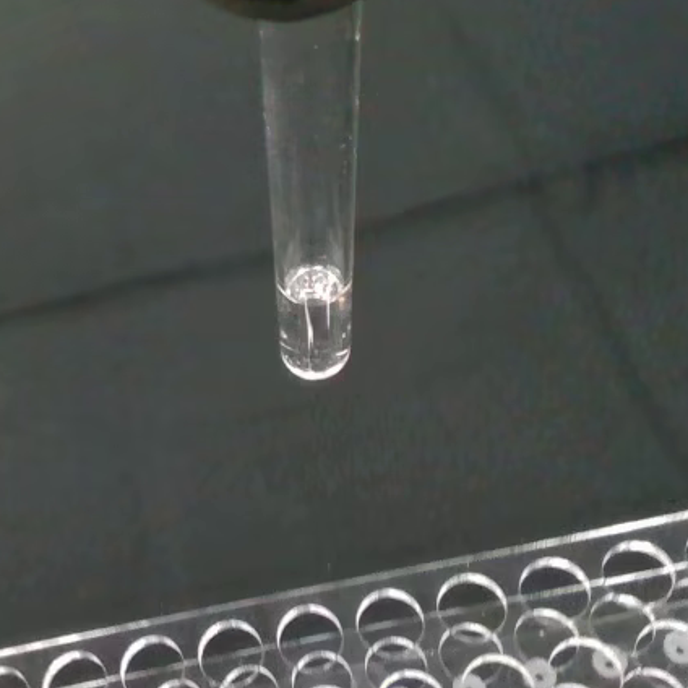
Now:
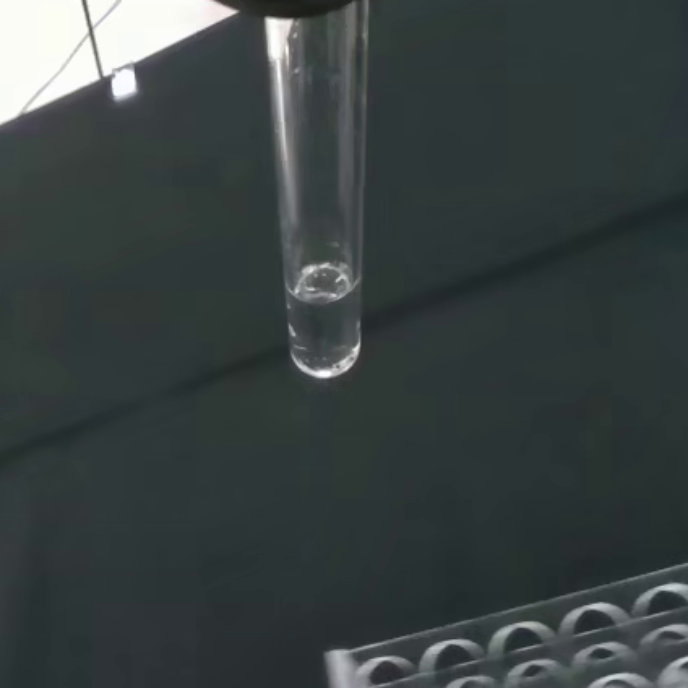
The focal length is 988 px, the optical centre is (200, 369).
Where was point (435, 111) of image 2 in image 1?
[198, 94]
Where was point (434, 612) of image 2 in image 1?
[95, 621]
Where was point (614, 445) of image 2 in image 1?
[308, 456]
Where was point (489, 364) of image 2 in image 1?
[202, 360]
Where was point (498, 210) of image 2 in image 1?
[241, 202]
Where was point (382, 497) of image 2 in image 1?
[67, 491]
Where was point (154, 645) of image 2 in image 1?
out of view
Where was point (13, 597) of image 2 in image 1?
out of view
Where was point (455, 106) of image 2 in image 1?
[218, 92]
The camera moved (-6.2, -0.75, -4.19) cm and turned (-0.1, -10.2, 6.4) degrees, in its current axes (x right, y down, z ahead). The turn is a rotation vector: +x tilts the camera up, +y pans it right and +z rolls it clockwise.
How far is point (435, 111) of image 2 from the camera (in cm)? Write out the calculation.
Match in image 1: (198, 94)
Lens distortion: small
With the camera's turn undone = (198, 94) rotated by (0.1, 10.2, -6.4) degrees = (344, 81)
Disparity in x = 344 - 435 = -91 px
Pixels from centre = 344 - 200 = 144 px
Depth = (focal length * move right - pixels from centre * move ahead) / disparity = (988 * (-6.2) - 144 * (-4.19)) / (-91) = (-6125.6 - (-603.36)) / (-91) = -5522.24 / (-91) = 60.7 cm
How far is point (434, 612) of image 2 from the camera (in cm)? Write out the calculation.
Match in image 1: (95, 621)
Lens distortion: small
With the camera's turn undone = (95, 621) rotated by (0.1, 10.2, -6.4) degrees = (300, 619)
Disparity in x = 300 - 434 = -134 px
Pixels from centre = 300 - 200 = 100 px
Depth = (focal length * move right - pixels from centre * move ahead) / disparity = (988 * (-6.2) - 100 * (-4.19)) / (-134) = (-6125.6 - (-419)) / (-134) = -5706.6 / (-134) = 42.6 cm
